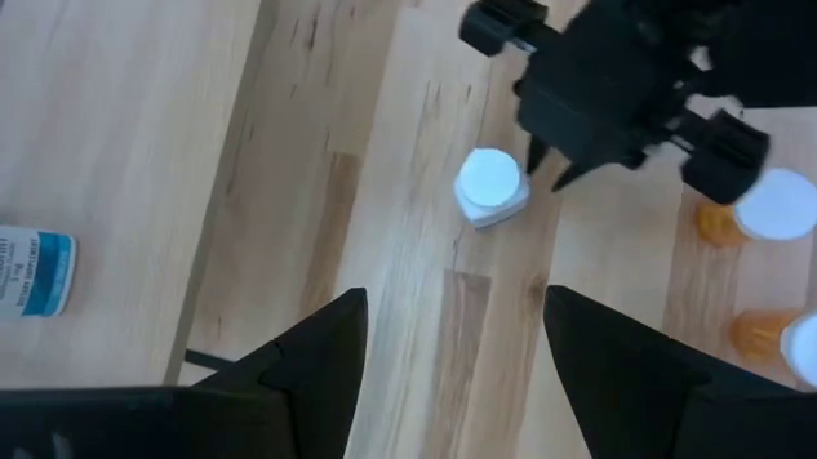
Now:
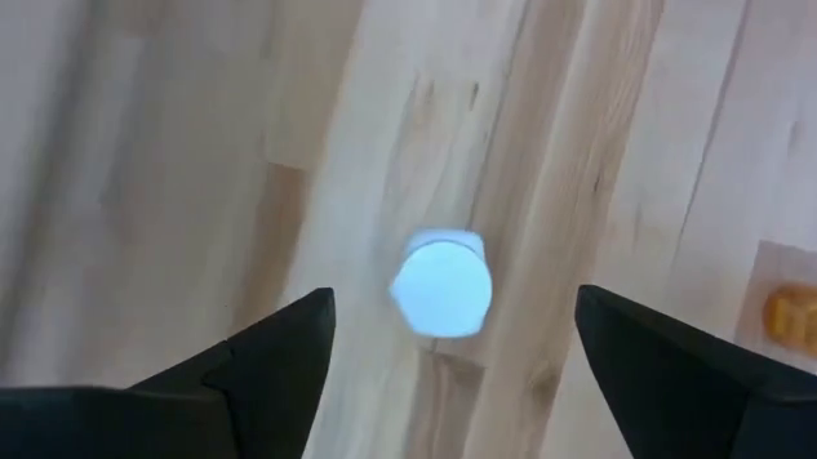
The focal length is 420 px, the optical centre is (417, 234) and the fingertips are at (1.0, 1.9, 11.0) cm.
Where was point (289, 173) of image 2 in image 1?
[346, 158]
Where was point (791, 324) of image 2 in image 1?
[710, 219]
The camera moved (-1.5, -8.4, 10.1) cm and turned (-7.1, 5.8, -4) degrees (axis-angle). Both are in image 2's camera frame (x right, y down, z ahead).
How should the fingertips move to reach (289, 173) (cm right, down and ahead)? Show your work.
In image 1: (346, 158)
Lens distortion: small
With the camera's turn undone = (346, 158) rotated by (7.1, -5.8, 4) degrees = (306, 94)
Parallax in y = 94 - 173 = -79 px
Pixels from centre = 94 - 234 = -140 px
Depth = (focal length × move down - pixels from centre × move ahead) / parallax = (420 × (-8.4) - (-140) × 10.1) / (-79) = (-3528 - (-1414)) / (-79) = -2114 / (-79) = 26.8 cm
Right of the camera = (x - centre x) × depth / focal length = (289 - 417) × 26.8 / 420 = -8.2 cm
Down from the camera = (y - centre y) × depth / focal length = (173 - 234) × 26.8 / 420 = -3.9 cm
From the fingertips = (right, down, depth) - fingertips = (-8.2, -3.9, 26.8) - (1.0, 1.9, 11.0) = (-9.2, -5.8, 15.8) cm
Between the fingers? no
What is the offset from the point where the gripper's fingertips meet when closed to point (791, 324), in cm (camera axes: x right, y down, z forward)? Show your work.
In image 1: (710, 219)
Lens distortion: small
With the camera's turn undone = (710, 219) rotated by (7.1, -5.8, 4) degrees = (655, 187)
Parallax in y = 187 - 324 = -137 px
Pixels from centre = 187 - 234 = -47 px
Depth = (focal length × move down - pixels from centre × move ahead) / parallax = (420 × (-8.4) - (-47) × 10.1) / (-137) = (-3528 - (-474.7)) / (-137) = -3053.3 / (-137) = 22.3 cm
Right of the camera ≈ 20.2 cm
Down from the camera ≈ 4.8 cm
From the fingertips = (right, down, depth) - fingertips = (20.2, 4.8, 22.3) - (1.0, 1.9, 11.0) = (19.2, 2.9, 11.3) cm
Between the fingers? no
